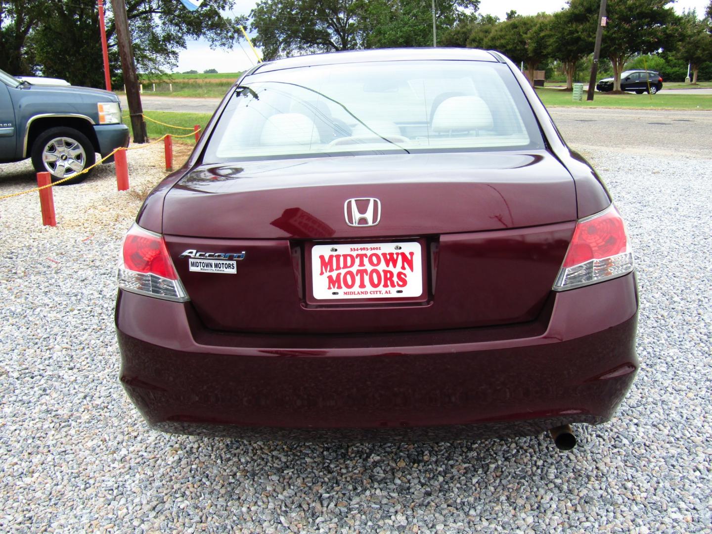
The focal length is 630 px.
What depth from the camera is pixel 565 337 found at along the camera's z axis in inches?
71.7

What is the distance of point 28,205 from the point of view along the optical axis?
26.2 ft

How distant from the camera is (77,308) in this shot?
4.30m

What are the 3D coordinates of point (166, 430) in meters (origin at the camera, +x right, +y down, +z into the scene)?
(-0.62, 0.53, 2.05)

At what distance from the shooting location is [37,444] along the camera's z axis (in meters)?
2.67

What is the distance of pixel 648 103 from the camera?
2666cm

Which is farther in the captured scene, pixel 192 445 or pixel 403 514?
pixel 192 445

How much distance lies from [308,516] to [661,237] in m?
4.84

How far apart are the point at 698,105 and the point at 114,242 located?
2464 cm

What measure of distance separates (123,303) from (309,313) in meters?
0.63

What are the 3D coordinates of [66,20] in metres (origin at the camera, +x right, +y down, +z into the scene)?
(-13.62, -11.59, 29.55)

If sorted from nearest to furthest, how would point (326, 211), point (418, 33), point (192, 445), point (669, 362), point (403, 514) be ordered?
point (326, 211) < point (403, 514) < point (192, 445) < point (669, 362) < point (418, 33)

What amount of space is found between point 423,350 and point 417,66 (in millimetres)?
1555

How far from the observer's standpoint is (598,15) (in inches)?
1801

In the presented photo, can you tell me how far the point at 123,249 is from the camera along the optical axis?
2047mm

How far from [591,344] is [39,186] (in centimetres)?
613

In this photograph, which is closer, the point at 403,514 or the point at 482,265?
the point at 482,265

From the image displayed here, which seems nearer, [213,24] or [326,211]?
[326,211]

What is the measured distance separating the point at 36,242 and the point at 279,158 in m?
4.86

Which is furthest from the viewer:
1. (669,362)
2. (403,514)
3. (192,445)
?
(669,362)

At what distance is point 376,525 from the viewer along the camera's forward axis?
212 cm

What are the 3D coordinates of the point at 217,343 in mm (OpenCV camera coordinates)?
(-415, 230, 1879)

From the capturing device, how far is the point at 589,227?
1869 millimetres
